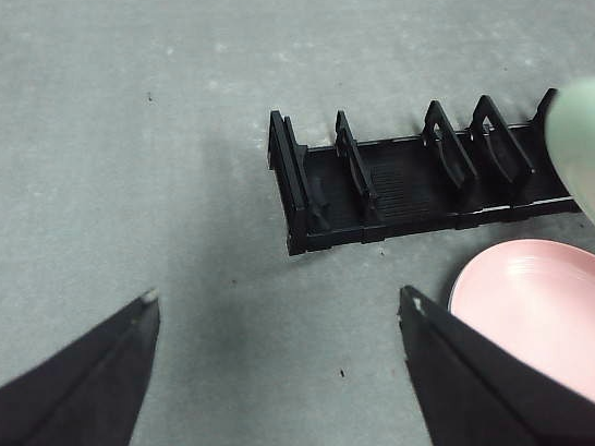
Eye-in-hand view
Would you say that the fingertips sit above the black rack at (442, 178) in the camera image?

No.

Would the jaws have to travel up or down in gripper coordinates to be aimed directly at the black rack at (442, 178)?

Down.

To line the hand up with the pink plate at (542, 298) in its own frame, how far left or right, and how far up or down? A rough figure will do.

Right 24 cm; down 18 cm.

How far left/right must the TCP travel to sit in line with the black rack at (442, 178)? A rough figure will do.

Right 17 cm.

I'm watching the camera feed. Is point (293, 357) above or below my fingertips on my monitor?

Below.

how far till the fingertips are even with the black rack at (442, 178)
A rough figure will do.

38 cm.

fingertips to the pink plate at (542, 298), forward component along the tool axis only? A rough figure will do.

28 cm.

